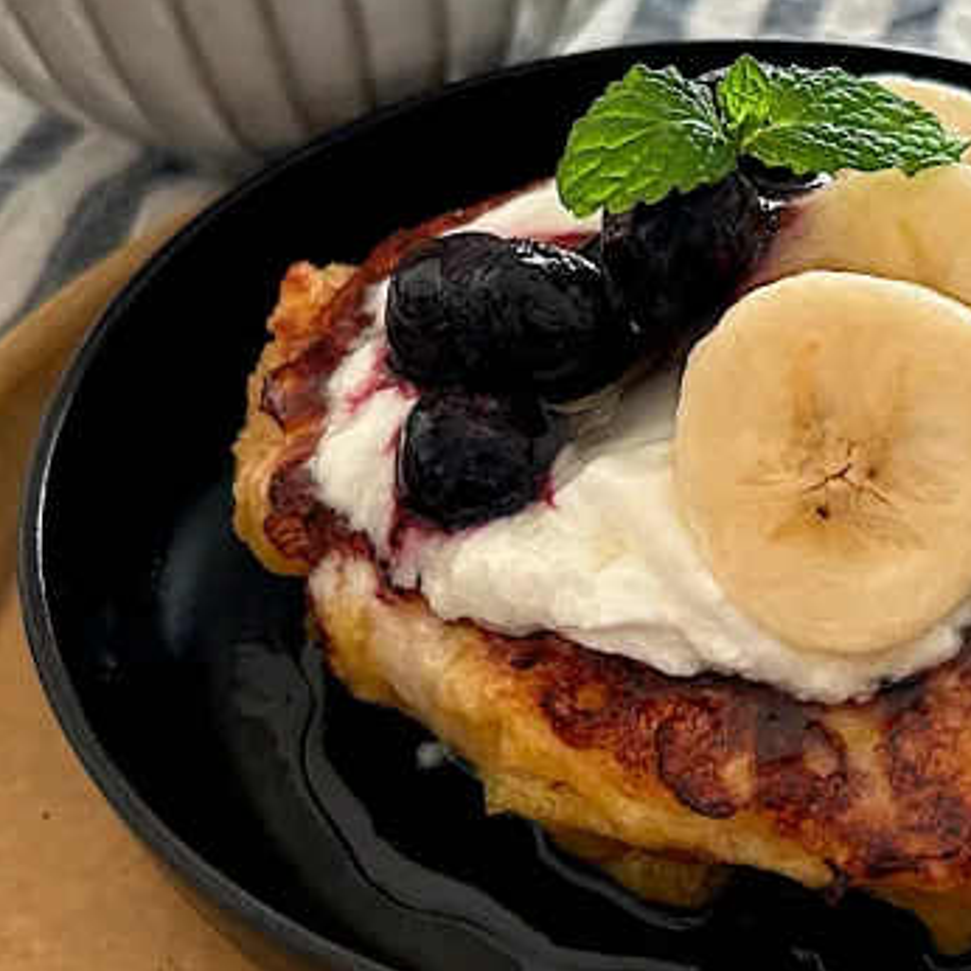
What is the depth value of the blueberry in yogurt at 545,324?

23.3 centimetres.

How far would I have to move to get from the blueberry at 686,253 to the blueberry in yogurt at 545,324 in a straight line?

1.4 centimetres.

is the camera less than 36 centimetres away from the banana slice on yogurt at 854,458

Yes.

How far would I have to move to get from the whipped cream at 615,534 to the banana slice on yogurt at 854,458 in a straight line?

2.2 centimetres.

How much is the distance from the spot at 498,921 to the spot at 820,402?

5.3 centimetres.

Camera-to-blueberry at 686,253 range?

23.8 centimetres.

